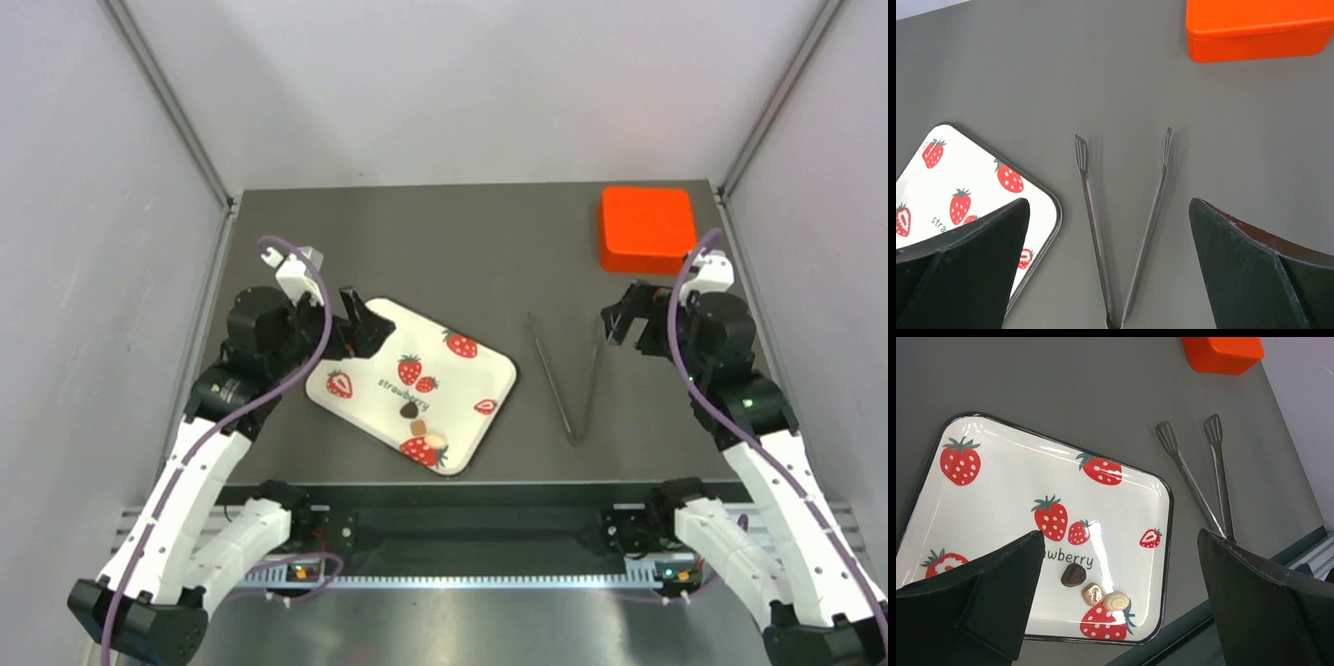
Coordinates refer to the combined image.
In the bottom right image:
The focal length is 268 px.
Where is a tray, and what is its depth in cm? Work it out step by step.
Pixel: (1012, 494)
Edges: (918, 495), (1166, 583)
Size in the image = √((1166 − 918)² + (583 − 495)²) = 263 px
Actual size ≈ 35.6 cm
Depth = focal length × actual size ÷ size in the image = 268 × 35.6 ÷ 263 = 36.3 cm
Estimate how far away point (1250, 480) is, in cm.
59.3
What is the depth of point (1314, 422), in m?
0.693
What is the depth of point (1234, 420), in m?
0.617
